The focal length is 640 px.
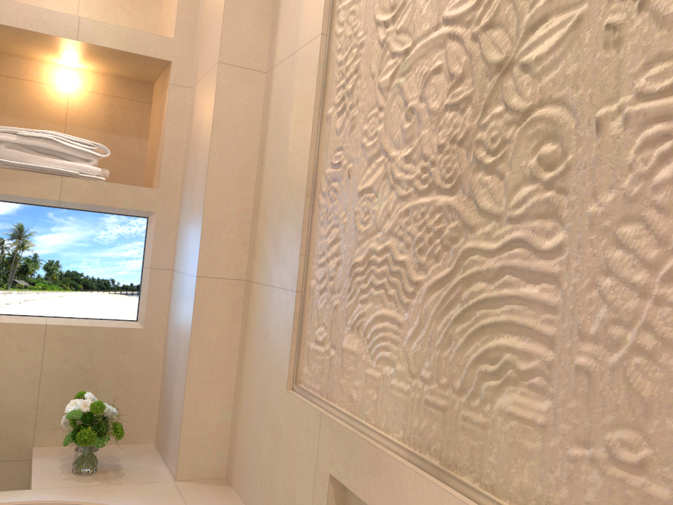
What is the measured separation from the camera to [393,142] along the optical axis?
1256 millimetres

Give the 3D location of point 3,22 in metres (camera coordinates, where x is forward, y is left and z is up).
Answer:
(1.99, 1.04, 0.72)

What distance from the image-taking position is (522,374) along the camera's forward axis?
87cm

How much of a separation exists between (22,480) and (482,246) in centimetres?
178

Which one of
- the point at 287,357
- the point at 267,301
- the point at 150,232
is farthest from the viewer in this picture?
the point at 150,232

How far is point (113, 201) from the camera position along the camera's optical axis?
2.14 m

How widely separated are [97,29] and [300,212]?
1.08 meters

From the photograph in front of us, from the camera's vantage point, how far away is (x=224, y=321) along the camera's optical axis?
6.32 ft

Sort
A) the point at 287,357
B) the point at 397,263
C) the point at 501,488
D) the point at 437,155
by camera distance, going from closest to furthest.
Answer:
the point at 501,488
the point at 437,155
the point at 397,263
the point at 287,357

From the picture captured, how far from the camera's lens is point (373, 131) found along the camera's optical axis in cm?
133

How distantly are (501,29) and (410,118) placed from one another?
10.4 inches

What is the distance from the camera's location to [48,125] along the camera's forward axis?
2391 mm

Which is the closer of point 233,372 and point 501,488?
point 501,488

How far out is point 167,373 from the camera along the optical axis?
2139 millimetres

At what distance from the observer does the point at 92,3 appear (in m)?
2.44

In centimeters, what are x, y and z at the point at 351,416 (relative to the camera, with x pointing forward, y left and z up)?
(128, -3, -33)

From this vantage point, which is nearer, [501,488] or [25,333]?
[501,488]

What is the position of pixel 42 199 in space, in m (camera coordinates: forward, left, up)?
(2.05, 0.94, 0.17)

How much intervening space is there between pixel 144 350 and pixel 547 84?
172 cm

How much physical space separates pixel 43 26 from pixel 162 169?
1.88 ft

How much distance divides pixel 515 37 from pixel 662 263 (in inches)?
16.9

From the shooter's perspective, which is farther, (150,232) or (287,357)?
(150,232)

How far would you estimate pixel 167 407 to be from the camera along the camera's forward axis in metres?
2.09
